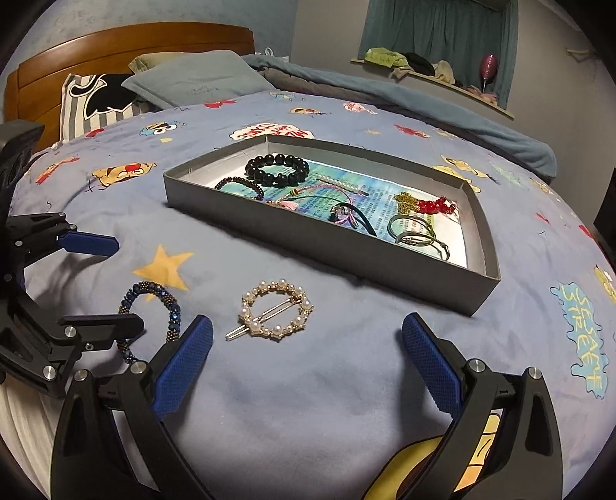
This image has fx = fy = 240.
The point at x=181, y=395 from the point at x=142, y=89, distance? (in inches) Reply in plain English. Estimated: 41.0 inches.
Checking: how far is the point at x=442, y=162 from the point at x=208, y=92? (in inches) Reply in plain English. Looks like 32.4 inches.
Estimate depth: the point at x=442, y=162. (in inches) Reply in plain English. It's roughly 16.3 inches from the lens.
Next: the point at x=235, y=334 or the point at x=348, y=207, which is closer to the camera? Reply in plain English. The point at x=235, y=334, by the look of it.
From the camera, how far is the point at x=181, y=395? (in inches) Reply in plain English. About 2.8 inches.
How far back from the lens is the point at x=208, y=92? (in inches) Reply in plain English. 27.3 inches or so.
